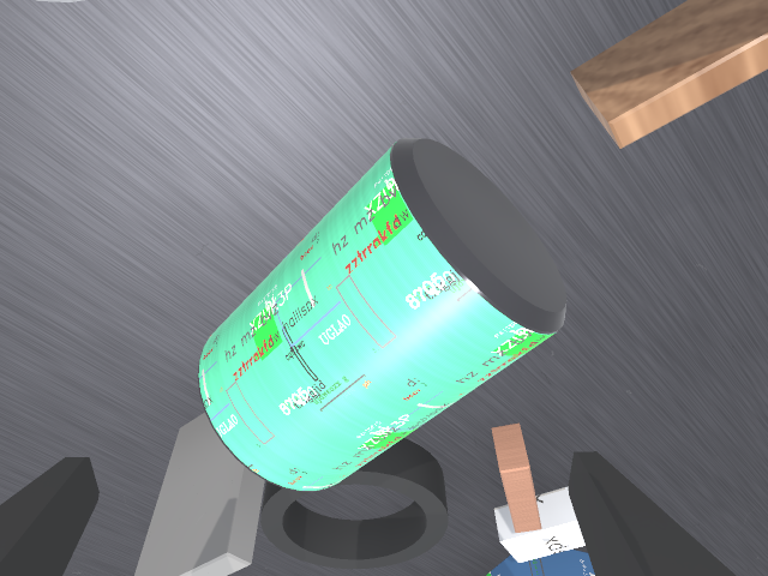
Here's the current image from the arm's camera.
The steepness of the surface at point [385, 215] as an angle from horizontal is 62°.
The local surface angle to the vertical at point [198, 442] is 0°.
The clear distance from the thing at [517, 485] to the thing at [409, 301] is 3.0 inches.
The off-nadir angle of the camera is 39°.
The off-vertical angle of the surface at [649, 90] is 1°.
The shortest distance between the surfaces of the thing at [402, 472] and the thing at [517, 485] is 1.2 inches.
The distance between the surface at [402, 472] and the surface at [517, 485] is 2.2 inches.
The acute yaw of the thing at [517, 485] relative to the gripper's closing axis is 75°.
